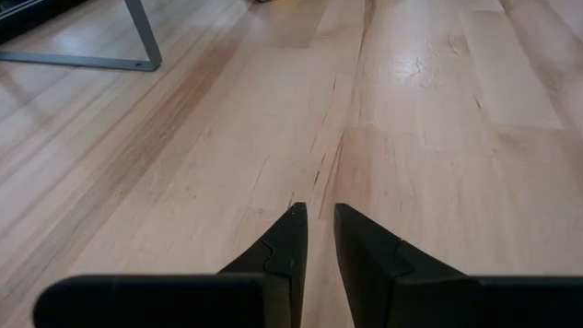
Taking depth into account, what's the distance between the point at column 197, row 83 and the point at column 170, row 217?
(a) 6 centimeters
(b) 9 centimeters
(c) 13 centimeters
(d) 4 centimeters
(c) 13 centimeters
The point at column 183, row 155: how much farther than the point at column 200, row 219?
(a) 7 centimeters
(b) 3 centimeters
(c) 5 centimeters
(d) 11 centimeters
(b) 3 centimeters
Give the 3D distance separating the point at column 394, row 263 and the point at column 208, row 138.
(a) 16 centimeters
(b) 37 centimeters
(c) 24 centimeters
(a) 16 centimeters
